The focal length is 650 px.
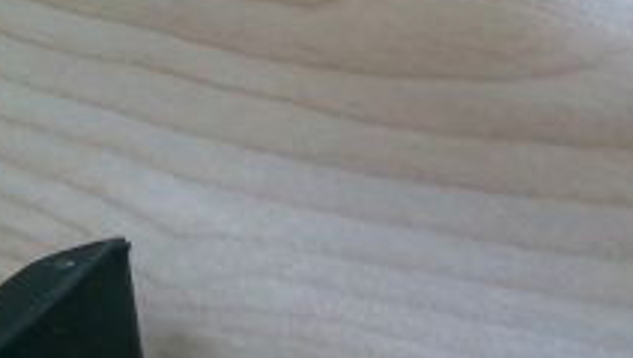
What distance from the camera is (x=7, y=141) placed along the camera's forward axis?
0.405ft

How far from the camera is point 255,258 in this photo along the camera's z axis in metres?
0.11

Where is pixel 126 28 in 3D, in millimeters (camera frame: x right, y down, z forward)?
(-36, -29, 135)

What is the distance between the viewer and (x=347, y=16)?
0.428ft

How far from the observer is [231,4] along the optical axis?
135 millimetres

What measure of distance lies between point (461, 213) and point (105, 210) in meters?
0.06

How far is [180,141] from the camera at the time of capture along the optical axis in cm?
11.9

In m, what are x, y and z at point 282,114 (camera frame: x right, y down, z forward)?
(-0.006, -0.011, 0.120)

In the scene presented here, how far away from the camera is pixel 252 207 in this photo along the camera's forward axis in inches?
4.37

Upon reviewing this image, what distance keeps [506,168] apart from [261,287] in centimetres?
4.6

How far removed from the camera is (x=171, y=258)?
108 millimetres

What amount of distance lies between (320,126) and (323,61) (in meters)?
0.01

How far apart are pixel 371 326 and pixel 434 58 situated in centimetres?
5.4

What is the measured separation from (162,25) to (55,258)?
0.07 meters

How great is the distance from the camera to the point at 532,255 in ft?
0.33

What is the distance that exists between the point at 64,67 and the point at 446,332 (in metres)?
0.09

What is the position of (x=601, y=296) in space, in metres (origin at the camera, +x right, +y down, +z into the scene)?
(0.044, 0.018, 0.096)

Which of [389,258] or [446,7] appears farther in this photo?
[446,7]

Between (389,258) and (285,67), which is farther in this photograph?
(285,67)

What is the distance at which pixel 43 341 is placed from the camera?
0.222ft

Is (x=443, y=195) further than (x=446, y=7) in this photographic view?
No
